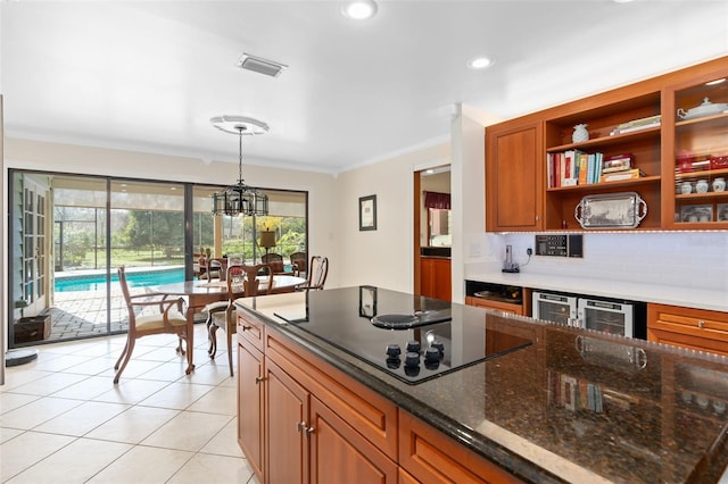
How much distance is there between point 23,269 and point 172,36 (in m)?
3.64

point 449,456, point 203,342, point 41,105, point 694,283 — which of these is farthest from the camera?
point 203,342

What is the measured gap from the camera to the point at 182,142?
4383 mm

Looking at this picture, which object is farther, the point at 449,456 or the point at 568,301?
the point at 568,301

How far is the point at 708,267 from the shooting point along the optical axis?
2465 millimetres

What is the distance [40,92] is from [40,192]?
1852 mm

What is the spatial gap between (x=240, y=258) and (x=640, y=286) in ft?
15.5

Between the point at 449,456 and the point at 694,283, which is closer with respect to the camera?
the point at 449,456

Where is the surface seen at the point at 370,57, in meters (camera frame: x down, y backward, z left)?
(-1.22, -2.38, -0.04)

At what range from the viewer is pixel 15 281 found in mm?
3926

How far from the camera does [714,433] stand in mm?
625

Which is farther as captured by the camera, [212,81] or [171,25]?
[212,81]

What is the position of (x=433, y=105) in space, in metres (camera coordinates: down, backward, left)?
(-1.23, -3.24, -0.63)

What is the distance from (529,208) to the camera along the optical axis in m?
3.13

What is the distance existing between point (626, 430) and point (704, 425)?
0.16 m

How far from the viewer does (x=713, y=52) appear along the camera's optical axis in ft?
7.92

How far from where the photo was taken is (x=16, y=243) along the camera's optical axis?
3.94m

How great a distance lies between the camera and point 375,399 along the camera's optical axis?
91 centimetres

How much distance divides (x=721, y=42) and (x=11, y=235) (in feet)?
20.9

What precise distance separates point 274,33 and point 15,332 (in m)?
4.36

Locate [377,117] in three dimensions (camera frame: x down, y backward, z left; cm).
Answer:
(-123, -356, -13)

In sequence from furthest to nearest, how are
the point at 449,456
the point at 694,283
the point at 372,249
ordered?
the point at 372,249
the point at 694,283
the point at 449,456

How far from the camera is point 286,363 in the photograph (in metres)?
1.38
